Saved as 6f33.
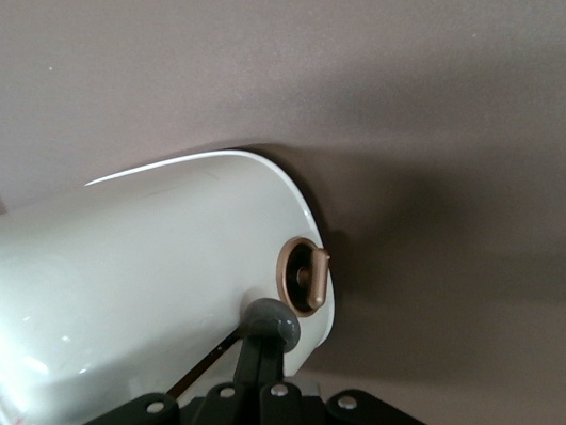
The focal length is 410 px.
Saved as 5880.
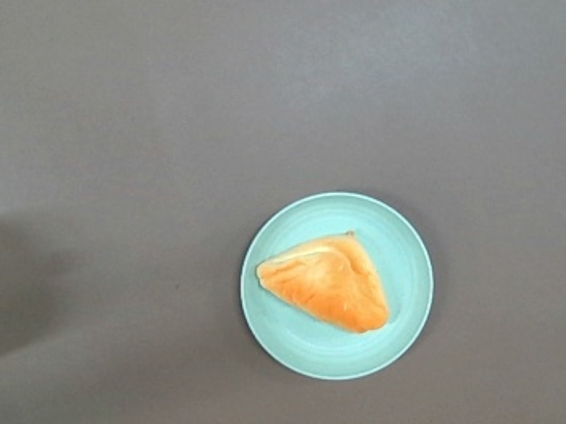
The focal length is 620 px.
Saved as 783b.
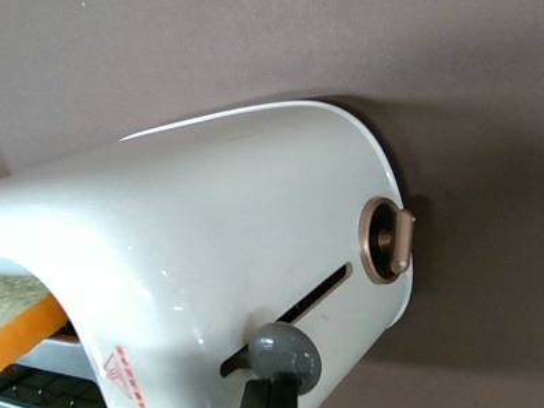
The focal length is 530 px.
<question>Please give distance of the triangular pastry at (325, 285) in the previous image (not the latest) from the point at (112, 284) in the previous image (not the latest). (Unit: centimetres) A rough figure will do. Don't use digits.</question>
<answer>Twenty-three centimetres.</answer>
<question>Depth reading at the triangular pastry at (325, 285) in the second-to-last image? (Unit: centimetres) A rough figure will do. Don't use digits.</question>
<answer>Sixty-one centimetres.</answer>
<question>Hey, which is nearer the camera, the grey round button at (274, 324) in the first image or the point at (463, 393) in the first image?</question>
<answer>The grey round button at (274, 324) in the first image.</answer>
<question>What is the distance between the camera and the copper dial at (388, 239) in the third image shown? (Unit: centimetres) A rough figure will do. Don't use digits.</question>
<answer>Twenty-four centimetres.</answer>
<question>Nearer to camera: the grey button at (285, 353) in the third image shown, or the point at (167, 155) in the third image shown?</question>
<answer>The grey button at (285, 353) in the third image shown.</answer>
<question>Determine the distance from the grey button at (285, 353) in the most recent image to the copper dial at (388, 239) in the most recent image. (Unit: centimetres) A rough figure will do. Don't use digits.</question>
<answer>Ten centimetres.</answer>
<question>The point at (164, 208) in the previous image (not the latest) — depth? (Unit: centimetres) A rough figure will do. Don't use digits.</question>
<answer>Sixty-five centimetres.</answer>
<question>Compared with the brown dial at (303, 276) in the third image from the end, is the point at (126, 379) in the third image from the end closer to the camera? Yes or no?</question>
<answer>Yes.</answer>
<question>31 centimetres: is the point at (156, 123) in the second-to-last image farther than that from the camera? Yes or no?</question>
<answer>Yes.</answer>
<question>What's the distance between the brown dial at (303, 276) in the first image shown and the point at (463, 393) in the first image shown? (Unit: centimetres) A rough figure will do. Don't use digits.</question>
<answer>Twelve centimetres.</answer>
